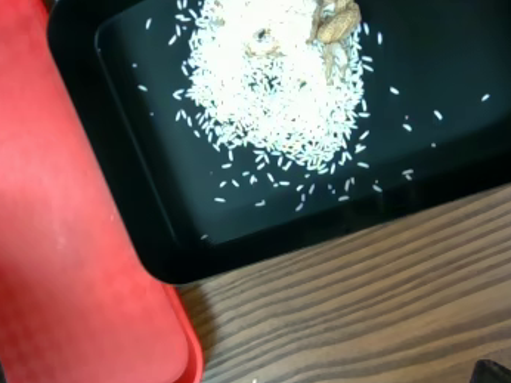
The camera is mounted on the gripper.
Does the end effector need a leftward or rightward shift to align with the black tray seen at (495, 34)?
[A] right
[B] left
A
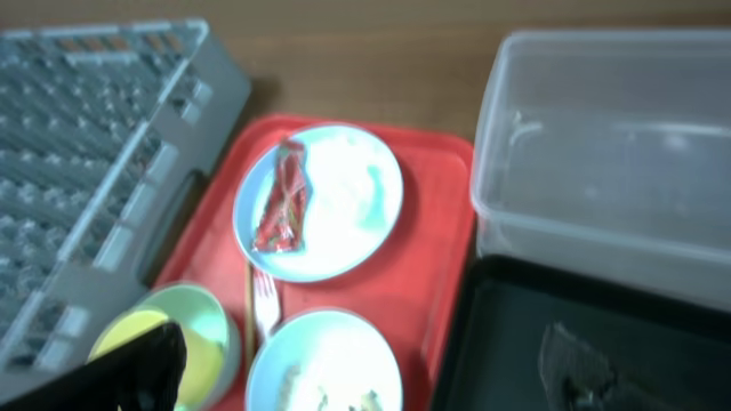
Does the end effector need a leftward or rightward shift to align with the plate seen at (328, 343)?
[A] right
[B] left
B
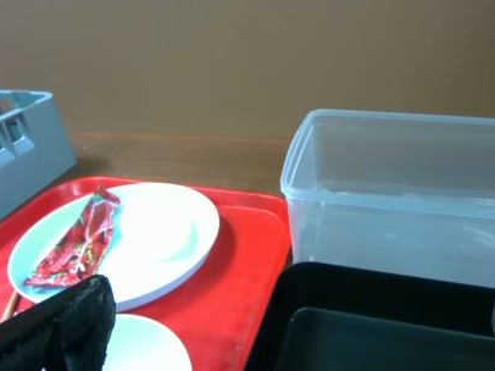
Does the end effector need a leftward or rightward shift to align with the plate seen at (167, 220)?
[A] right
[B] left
B
